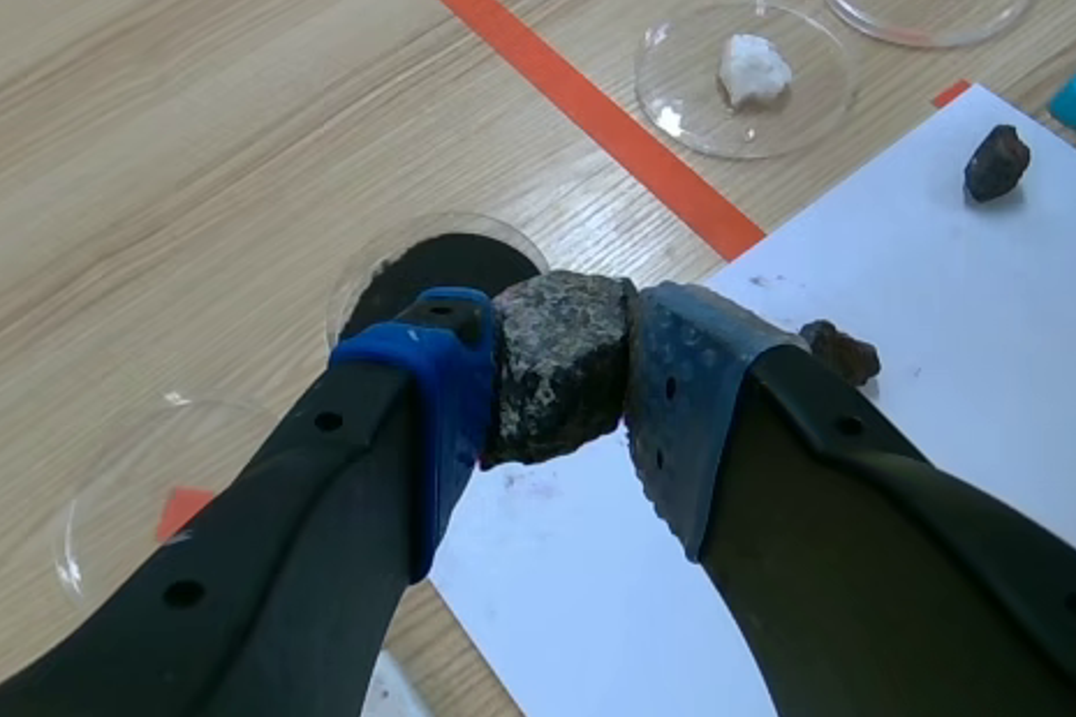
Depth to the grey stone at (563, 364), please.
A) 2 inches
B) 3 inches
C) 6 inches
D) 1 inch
C) 6 inches
